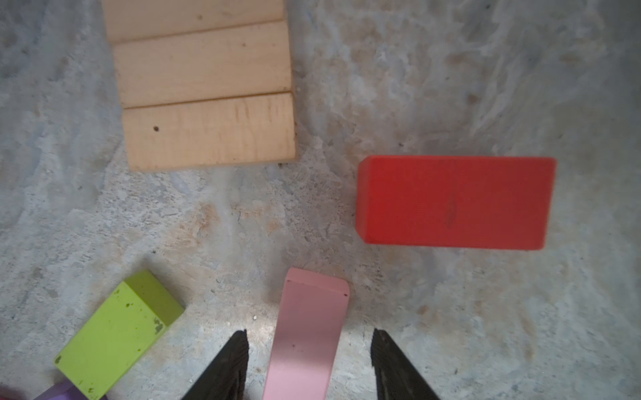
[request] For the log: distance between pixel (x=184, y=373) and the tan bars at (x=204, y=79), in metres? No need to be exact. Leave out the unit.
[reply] 0.14
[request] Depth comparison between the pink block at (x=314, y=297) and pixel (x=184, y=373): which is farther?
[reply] pixel (x=184, y=373)
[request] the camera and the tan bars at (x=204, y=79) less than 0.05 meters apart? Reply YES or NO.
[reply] NO
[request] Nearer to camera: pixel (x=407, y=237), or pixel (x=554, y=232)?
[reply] pixel (x=407, y=237)
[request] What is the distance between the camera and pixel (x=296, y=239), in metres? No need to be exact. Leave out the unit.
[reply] 0.11
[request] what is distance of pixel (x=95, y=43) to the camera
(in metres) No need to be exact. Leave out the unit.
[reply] 0.11
